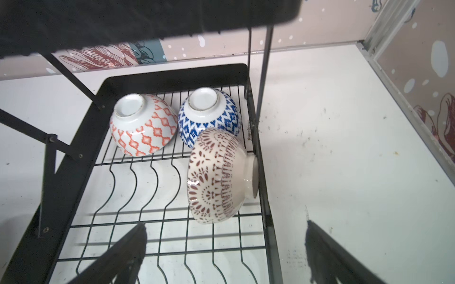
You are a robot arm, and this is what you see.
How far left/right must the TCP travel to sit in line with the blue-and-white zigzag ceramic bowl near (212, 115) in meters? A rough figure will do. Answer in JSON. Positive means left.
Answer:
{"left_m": 0.02}
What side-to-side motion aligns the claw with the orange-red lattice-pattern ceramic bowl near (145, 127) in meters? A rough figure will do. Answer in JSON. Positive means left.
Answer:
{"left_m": 0.13}
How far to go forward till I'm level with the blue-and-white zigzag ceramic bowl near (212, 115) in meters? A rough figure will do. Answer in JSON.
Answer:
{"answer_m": 0.17}
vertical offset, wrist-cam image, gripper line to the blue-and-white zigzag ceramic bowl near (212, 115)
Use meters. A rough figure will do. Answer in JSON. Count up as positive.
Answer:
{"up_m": 0.01}
